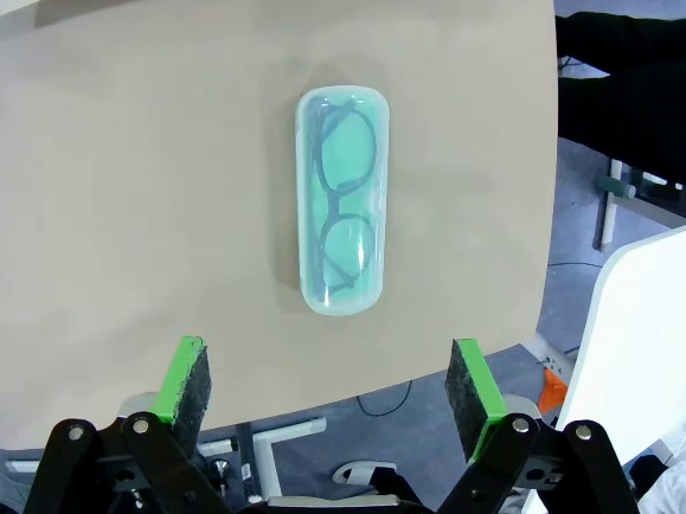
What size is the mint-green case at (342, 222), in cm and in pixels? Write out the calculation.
True size ≈ 16.5 cm
Edge pixels: (342, 85), (342, 315)
Size in the image = 315 − 85 = 230 px
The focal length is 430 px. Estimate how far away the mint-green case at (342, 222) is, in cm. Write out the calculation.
Distance from the camera = focal length × true size / size in the image = 430 × 16.5 / 230 = 30.8 cm
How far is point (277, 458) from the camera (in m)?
1.383
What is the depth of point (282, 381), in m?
0.355
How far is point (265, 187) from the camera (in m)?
0.292
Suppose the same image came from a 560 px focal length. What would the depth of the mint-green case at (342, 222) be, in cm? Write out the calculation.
Distance from the camera = focal length × true size / size in the image = 560 × 16.5 / 230 = 40.2 cm
